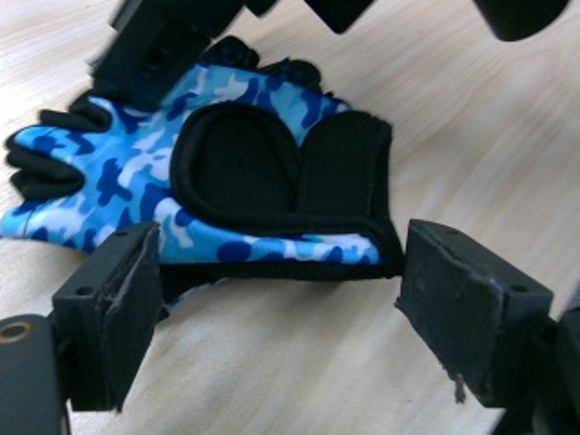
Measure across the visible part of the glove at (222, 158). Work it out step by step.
Actual span: about 11.8 cm
Opposite edges: (8, 158), (386, 158)
Apparent span = 386 - 8 = 378 px
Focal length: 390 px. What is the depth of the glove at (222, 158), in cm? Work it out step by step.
Depth = focal length * actual span / apparent span = 390 * 11.8 / 378 = 12.2 cm
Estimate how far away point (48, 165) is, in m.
0.114
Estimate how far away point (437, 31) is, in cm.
20.4
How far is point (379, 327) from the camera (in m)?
0.122
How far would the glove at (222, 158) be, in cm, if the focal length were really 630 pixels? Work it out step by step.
Depth = focal length * actual span / apparent span = 630 * 11.8 / 378 = 19.7 cm
